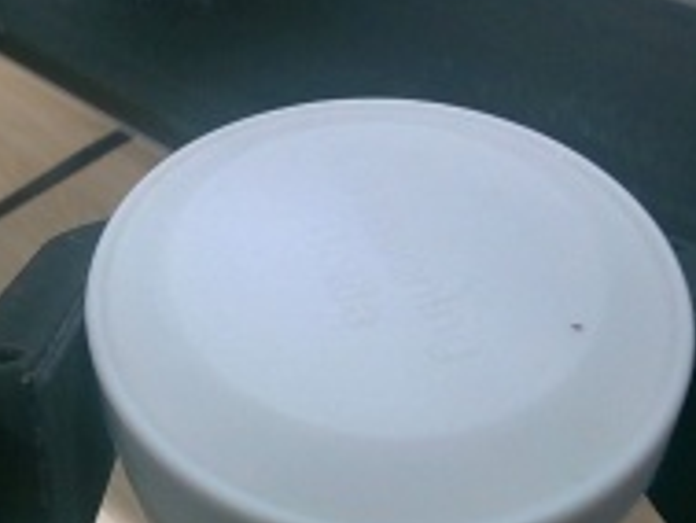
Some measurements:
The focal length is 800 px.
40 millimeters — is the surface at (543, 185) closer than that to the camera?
no

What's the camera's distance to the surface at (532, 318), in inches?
3.1 inches

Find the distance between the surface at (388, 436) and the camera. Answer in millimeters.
70 millimeters

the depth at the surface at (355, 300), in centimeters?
8.0 centimeters

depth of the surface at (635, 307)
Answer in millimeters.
81 millimeters

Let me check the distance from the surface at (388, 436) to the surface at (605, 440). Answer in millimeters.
19 millimeters

